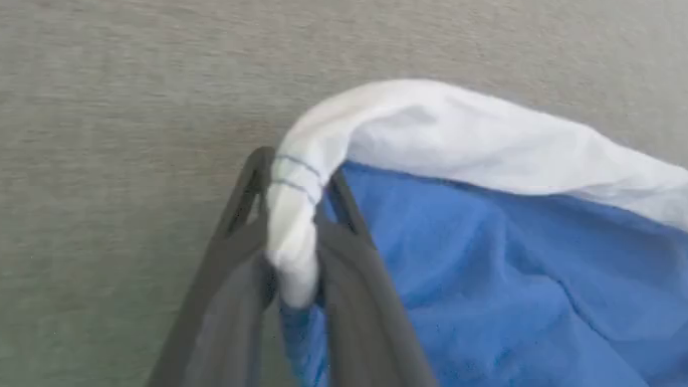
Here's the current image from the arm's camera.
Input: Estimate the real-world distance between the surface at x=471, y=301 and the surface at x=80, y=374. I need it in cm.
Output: Estimated: 12.9 cm.
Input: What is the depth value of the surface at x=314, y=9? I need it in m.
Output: The surface at x=314, y=9 sits about 0.181 m away.
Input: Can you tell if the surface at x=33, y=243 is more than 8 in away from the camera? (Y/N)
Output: N
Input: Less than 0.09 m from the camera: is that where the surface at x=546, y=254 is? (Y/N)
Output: N
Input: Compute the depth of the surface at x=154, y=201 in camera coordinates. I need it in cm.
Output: Estimated at 13.4 cm.
